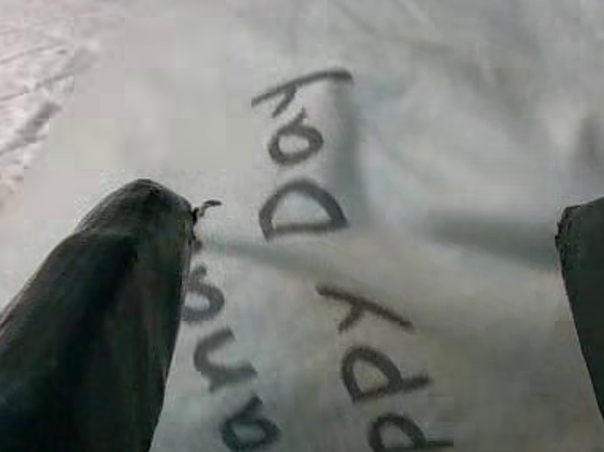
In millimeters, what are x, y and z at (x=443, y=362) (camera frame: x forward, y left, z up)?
(168, -37, -35)

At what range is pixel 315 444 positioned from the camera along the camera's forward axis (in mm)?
176

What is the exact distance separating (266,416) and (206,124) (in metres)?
0.091

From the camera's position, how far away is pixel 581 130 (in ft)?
0.545

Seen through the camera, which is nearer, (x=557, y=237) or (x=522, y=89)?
(x=557, y=237)

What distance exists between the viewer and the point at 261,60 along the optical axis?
215 millimetres

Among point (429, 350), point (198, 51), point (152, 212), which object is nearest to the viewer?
point (152, 212)

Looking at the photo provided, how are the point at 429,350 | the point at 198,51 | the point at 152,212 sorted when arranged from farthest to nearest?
the point at 198,51 > the point at 429,350 > the point at 152,212

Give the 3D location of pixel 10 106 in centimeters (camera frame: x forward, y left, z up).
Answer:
(58.6, 26.2, 10.8)

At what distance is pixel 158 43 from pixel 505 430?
0.192m

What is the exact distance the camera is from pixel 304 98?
0.196 m

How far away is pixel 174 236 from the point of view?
0.329 ft

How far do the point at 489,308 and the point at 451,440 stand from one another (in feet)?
0.123

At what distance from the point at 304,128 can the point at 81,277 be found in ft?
0.410

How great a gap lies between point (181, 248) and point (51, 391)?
0.044 meters

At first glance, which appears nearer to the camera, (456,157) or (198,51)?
(456,157)

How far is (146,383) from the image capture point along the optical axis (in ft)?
0.276

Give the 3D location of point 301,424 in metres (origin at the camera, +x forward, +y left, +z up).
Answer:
(0.175, 0.000, -0.052)

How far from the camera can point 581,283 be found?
97 millimetres

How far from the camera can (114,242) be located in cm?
7.9

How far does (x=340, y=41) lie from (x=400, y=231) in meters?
0.074

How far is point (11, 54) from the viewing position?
697 mm
